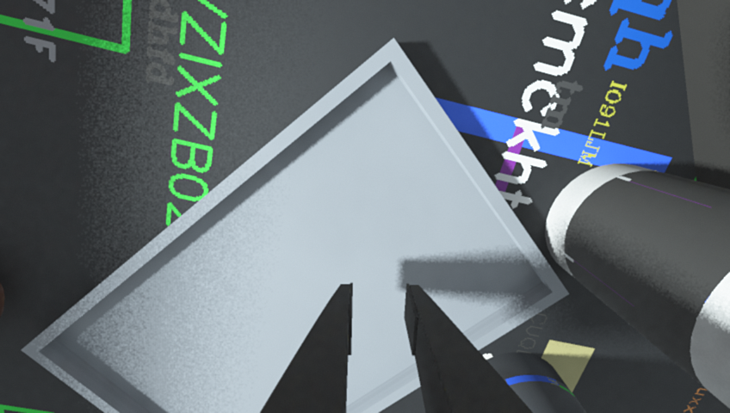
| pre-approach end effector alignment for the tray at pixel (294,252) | left: 3.6 centimetres, up: 1.1 centimetres |
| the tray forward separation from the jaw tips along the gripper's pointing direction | 2.1 centimetres |
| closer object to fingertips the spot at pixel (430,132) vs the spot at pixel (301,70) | the spot at pixel (430,132) |
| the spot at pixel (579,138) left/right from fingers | right: 8.3 centimetres |
